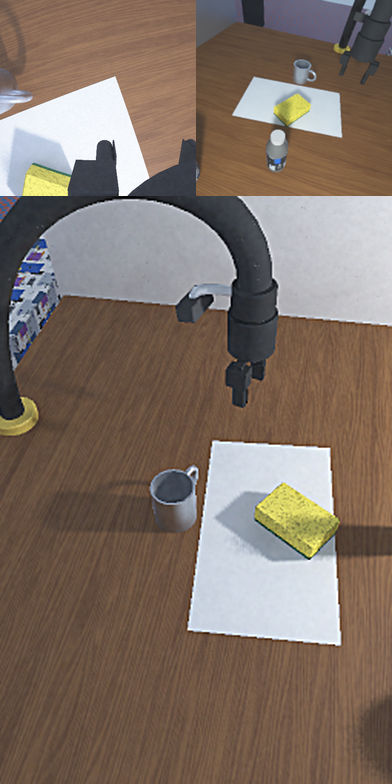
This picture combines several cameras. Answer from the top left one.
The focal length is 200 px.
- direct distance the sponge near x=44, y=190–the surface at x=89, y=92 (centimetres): 16
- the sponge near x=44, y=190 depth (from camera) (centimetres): 26
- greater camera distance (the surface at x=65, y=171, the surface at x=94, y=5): surface at x=65, y=171
